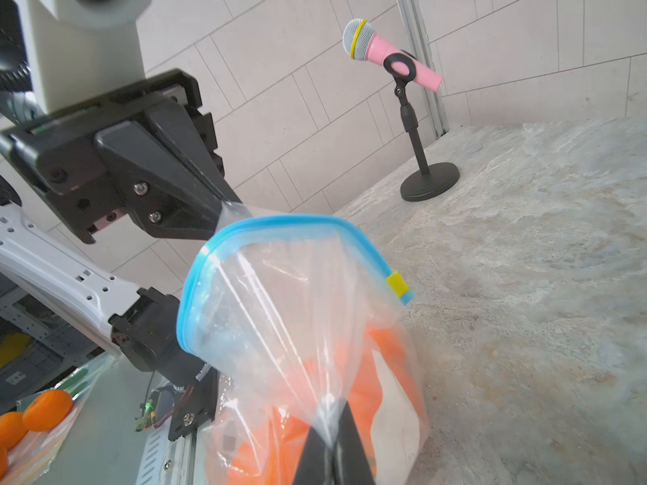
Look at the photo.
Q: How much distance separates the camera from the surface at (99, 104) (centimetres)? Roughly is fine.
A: 15 centimetres.
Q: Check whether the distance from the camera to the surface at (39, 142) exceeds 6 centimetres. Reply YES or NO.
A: YES.
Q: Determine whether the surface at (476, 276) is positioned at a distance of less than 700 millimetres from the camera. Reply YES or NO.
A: YES.
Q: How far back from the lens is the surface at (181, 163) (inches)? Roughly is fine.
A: 6 inches.
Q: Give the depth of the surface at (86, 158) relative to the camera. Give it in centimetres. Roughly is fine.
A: 14 centimetres.
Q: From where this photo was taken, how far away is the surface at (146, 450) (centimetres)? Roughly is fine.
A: 38 centimetres.
